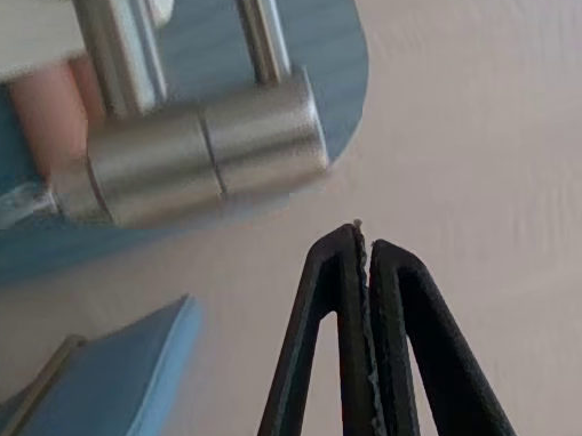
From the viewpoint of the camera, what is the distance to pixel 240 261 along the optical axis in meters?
1.147

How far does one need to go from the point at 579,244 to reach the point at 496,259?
12.3 centimetres

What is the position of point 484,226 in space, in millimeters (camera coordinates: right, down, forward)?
(286, 14, 1106)

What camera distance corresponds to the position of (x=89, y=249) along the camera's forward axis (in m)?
1.162

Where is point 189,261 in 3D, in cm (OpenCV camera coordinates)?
(-15.9, 7.1, 116.7)

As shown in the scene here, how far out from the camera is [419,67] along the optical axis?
42.19 inches

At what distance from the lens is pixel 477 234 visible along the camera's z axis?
1109mm

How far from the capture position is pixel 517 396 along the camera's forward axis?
114.3 cm

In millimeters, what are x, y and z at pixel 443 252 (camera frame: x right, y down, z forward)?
(227, 53, 1110)

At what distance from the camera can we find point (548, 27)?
105.8 centimetres

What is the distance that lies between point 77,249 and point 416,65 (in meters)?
0.581

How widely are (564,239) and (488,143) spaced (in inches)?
7.29

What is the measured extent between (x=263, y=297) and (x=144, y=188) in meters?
0.991

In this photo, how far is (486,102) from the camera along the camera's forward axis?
3.533 ft

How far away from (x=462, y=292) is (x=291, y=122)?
0.993 meters

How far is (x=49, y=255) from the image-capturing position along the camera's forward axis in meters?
1.160

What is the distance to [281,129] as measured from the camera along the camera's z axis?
16.9 centimetres

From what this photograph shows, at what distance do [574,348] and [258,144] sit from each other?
1083 millimetres
